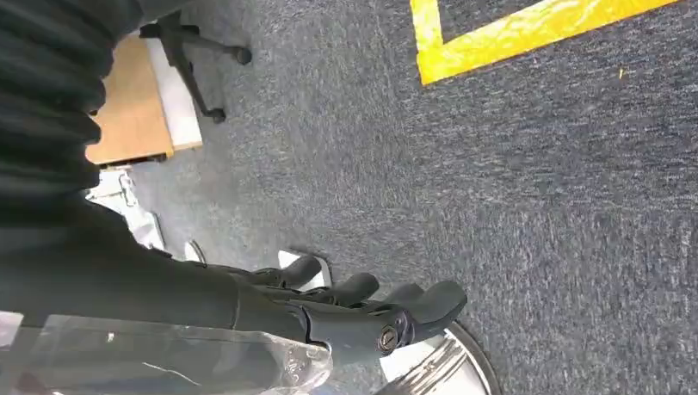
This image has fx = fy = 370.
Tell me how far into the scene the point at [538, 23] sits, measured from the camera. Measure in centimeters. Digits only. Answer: 56.0
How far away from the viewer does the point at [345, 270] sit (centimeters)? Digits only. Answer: 111.1
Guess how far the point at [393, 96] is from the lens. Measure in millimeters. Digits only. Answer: 806
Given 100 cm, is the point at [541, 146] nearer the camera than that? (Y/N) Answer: Y
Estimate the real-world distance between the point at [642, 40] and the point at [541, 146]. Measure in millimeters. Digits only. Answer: 183
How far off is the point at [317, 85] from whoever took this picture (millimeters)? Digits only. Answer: 998
